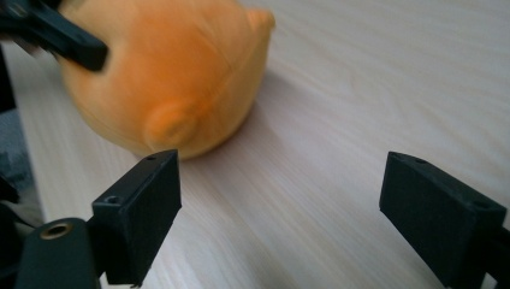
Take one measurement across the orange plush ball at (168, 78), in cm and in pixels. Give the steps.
Physical size ≈ 11.9 cm
Edge pixels: (64, 78), (260, 78)
Size in pixels = 260 - 64 = 196 px
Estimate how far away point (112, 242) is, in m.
0.06
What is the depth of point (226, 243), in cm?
15.0
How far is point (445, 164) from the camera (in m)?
0.16
